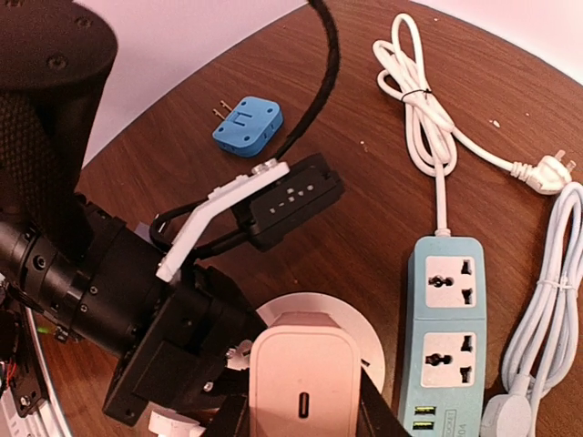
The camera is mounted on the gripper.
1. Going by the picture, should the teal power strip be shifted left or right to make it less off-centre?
left
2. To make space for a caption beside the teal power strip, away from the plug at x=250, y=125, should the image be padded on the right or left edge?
right
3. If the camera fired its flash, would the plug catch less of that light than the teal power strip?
yes
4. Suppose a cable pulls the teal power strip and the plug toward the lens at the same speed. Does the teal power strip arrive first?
yes
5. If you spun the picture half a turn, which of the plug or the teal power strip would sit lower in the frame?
the plug
